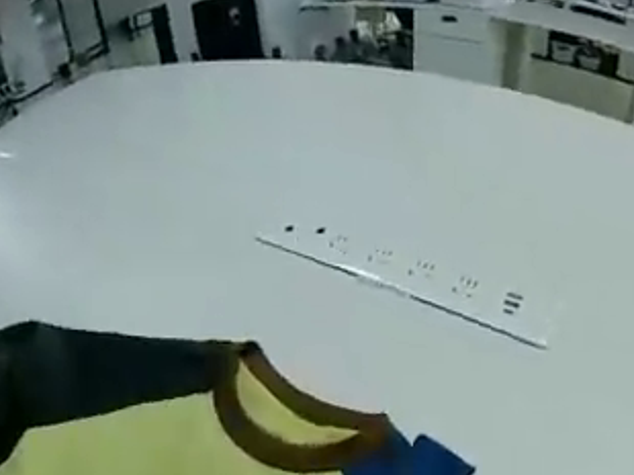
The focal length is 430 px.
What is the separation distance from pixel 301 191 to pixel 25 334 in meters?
0.349

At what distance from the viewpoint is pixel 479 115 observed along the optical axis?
67.1 cm

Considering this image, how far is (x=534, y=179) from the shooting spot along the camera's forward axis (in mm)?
497

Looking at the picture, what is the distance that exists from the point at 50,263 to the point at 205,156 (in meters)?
0.276

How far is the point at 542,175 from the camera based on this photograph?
19.86 inches

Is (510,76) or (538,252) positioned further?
(510,76)

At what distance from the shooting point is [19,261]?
0.502m

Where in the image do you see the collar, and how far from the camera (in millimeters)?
(297, 416), 272 millimeters

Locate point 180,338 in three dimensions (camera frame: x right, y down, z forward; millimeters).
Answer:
(-116, 81, 345)

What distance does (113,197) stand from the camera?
0.587 meters

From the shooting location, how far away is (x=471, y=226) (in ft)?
1.405

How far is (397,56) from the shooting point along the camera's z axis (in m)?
2.281

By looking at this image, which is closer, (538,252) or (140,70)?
(538,252)

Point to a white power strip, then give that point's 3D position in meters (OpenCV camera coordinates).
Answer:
(410, 283), at (0.081, 0.040, 0.370)

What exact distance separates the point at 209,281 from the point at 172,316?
0.051 meters

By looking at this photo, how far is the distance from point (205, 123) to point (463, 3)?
1.721 metres

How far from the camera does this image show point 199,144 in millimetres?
685

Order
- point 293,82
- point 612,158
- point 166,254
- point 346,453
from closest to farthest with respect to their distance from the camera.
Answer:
point 346,453, point 166,254, point 612,158, point 293,82

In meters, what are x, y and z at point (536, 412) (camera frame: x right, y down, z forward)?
(0.153, 0.118, 0.254)
